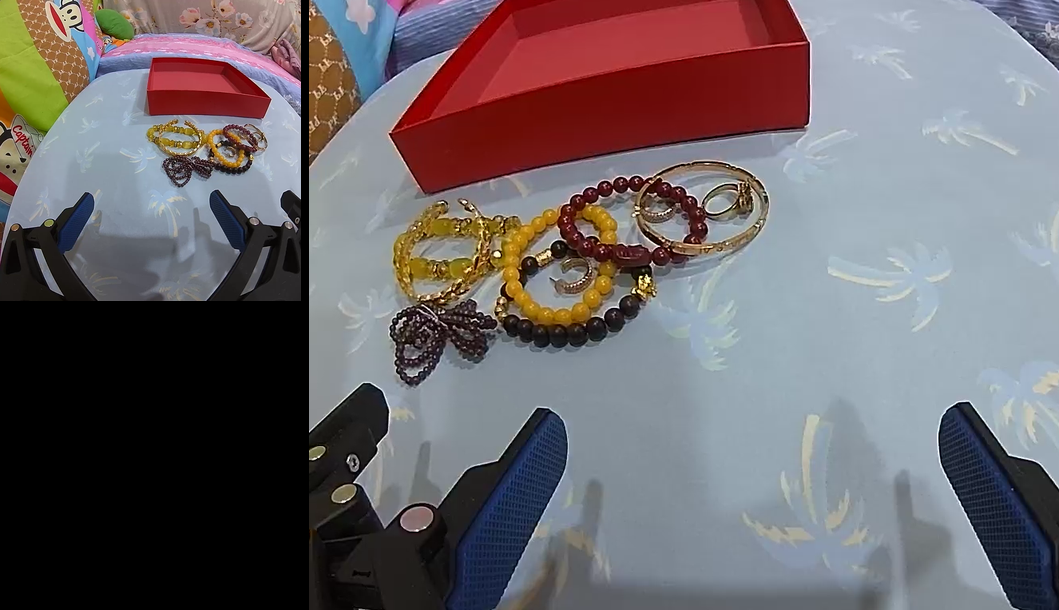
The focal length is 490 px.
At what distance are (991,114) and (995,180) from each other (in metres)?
0.066

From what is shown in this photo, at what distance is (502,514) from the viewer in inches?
3.38

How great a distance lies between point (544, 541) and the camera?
148 millimetres

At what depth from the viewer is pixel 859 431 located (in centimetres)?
15.2

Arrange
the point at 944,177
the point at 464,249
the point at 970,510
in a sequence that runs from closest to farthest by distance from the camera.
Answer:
the point at 970,510 < the point at 944,177 < the point at 464,249

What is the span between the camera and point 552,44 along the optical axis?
388 millimetres

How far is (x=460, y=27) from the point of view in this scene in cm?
48.9

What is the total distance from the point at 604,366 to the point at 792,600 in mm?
106

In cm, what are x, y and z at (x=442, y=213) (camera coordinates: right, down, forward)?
(-14.0, -5.0, 25.8)

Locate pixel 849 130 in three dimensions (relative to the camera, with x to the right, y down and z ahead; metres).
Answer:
(0.087, -0.093, 0.243)

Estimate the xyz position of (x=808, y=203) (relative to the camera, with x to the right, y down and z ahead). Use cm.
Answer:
(5.6, -4.6, 21.6)

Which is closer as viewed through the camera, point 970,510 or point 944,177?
point 970,510

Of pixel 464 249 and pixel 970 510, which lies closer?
pixel 970 510

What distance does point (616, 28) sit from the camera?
15.19 inches

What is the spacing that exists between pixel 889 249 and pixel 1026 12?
454mm

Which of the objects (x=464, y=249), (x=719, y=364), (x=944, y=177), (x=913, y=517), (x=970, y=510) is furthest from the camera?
(x=464, y=249)

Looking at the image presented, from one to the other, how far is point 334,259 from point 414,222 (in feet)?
0.245

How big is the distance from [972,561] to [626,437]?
0.121m

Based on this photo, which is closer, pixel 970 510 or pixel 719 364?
pixel 970 510

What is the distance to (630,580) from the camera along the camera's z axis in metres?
0.137

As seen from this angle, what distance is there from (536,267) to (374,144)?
27.0 centimetres

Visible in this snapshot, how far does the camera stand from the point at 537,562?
0.144 metres

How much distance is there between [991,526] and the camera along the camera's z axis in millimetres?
77
